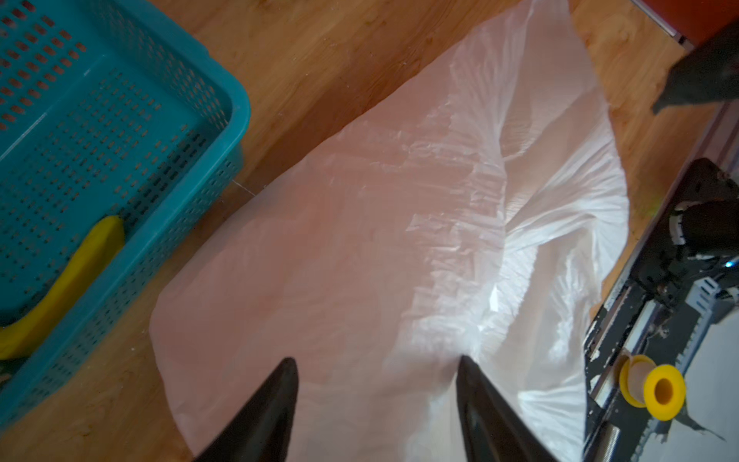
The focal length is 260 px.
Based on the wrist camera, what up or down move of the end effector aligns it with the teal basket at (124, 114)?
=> Up 0.059 m.
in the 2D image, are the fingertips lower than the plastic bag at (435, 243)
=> Yes.
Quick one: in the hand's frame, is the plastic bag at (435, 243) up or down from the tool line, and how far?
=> Up 0.029 m.
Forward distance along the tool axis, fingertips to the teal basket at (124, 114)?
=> 0.249 m.
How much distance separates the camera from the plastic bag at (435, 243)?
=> 0.114 m.
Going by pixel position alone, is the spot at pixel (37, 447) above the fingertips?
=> No.
